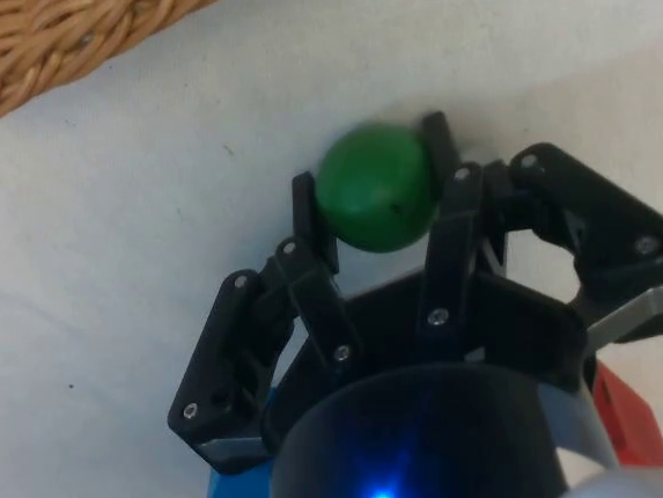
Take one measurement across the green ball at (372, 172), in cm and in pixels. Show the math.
Real size ≈ 4.5 cm
Opposite edges: (365, 125), (384, 253)
Apparent size = √((384 − 365)² + (253 − 125)²) = 129 px
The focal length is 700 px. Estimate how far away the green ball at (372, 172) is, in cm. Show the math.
Depth = focal length × real size / apparent size = 700 × 4.5 / 129 = 24.4 cm
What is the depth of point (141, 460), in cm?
40.2
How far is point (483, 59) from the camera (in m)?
0.232
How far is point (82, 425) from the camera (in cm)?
38.2
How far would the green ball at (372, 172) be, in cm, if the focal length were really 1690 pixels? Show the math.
Depth = focal length × real size / apparent size = 1690 × 4.5 / 129 = 59.0 cm
